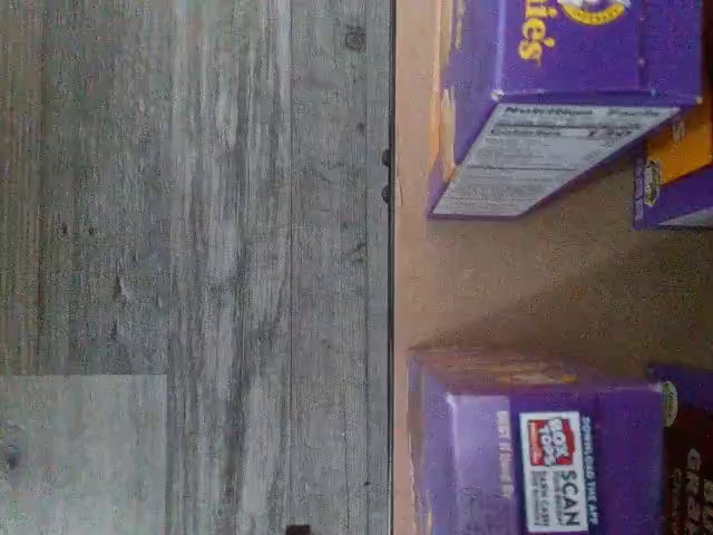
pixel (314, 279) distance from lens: 17 inches
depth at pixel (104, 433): 16 inches
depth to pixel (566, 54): 6 inches
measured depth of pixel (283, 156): 17 inches
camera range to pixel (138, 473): 16 inches
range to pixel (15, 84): 17 inches
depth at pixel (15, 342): 16 inches
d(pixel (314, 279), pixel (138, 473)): 6 inches
